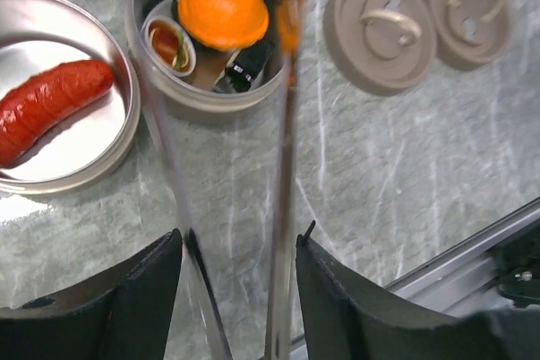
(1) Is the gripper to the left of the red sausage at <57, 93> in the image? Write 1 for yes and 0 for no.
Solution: 0
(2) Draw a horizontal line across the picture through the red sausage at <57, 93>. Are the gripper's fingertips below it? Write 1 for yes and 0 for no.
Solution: 1.
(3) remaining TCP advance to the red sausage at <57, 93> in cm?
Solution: Around 10.2cm.
